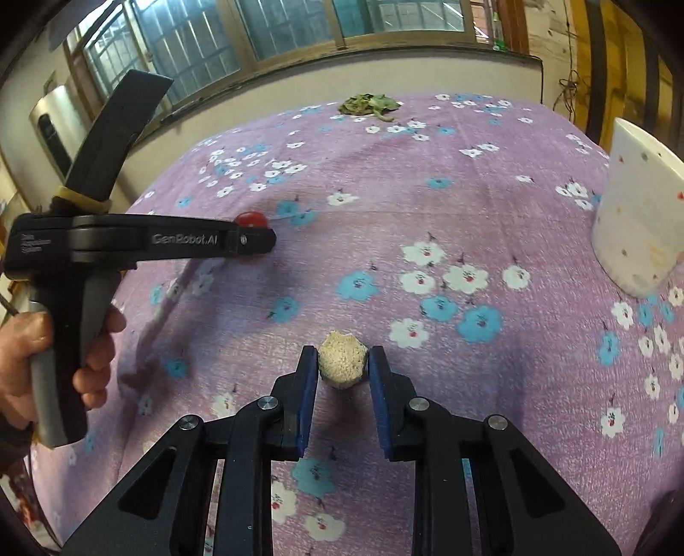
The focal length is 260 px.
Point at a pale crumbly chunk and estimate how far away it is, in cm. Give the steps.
Pixel: (340, 354)
Opposite edges: (338, 388), (345, 334)
Size in pixels = sqrt((345 - 338)**2 + (388 - 334)**2) = 54 px
True size ~ 2.5 cm
Distance from the camera = focal length * true size / size in pixels = 260 * 2.5 / 54 = 12.0 cm
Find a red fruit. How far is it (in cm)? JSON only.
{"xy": [252, 219], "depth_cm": 19.9}
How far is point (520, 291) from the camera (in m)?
0.13
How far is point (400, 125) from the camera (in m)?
0.32
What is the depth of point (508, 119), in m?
0.29
